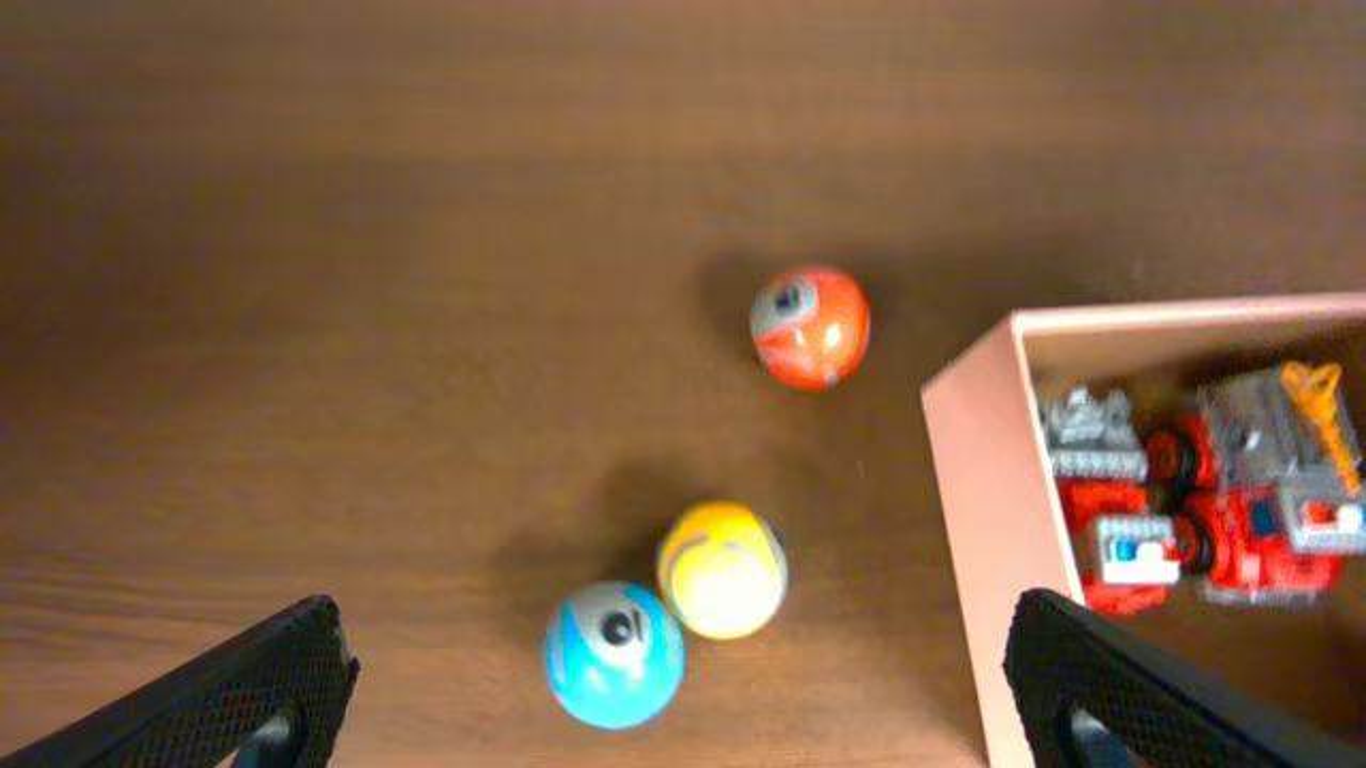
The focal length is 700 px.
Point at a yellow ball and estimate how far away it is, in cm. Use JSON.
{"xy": [722, 562], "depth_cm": 28.8}
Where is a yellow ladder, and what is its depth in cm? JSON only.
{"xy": [1311, 382], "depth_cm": 30.2}
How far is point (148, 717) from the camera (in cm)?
6.2
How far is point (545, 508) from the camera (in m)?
0.349
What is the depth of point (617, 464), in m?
0.358
